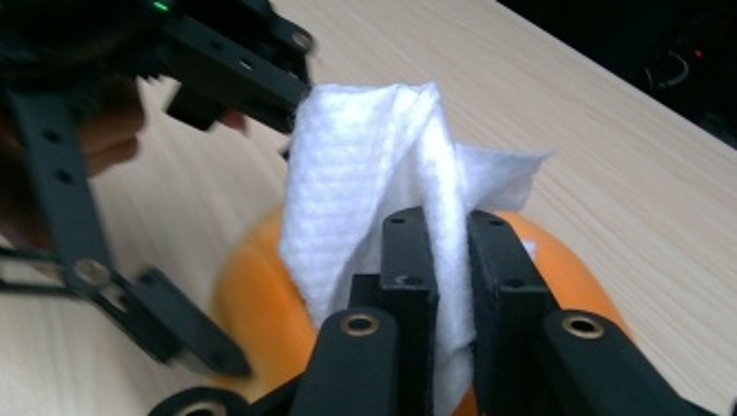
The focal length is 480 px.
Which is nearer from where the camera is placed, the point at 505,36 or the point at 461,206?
the point at 461,206

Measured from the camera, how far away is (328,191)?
0.103 meters

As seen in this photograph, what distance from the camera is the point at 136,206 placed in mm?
268

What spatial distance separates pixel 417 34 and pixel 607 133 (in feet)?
0.706

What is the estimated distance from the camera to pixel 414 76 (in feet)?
1.416

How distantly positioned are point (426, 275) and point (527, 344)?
0.018 meters

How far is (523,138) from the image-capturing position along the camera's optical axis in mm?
388

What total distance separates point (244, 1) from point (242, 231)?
138 millimetres

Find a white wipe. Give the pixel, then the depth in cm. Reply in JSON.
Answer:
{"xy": [368, 184], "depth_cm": 10.2}

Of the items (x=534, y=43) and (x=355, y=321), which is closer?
(x=355, y=321)

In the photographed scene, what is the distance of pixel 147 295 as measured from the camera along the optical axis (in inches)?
4.82

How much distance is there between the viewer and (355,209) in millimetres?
101

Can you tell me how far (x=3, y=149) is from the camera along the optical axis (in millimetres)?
130

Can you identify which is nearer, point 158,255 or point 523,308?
point 523,308

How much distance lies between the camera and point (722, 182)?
0.395 meters

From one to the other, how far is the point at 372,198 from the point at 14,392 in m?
0.178

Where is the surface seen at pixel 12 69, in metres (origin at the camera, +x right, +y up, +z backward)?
(-0.084, 0.033, -0.117)

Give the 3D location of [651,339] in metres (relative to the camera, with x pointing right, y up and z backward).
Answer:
(0.158, -0.073, -0.258)
